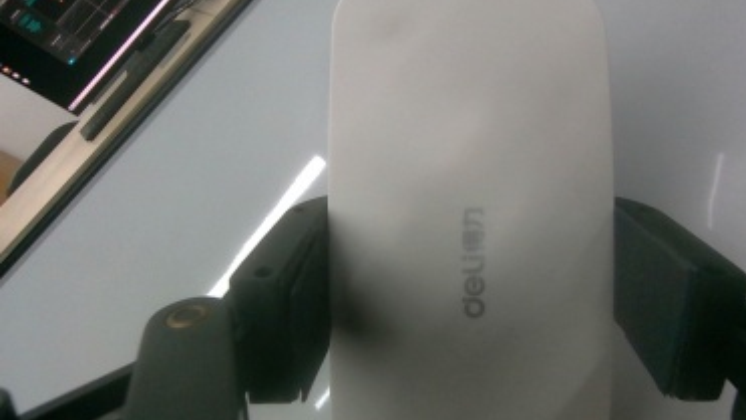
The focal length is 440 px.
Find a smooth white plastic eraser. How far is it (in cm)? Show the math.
Location: (471, 143)
Edge pixels: (330, 204), (612, 204)
Size in pixels = 612 - 330 = 282 px
Actual size: about 6.0 cm
Depth = focal length * actual size / size in pixels = 440 * 6.0 / 282 = 9.4 cm
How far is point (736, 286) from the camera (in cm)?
6.7
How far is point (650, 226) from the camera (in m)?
0.084
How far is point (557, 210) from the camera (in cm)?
9.3
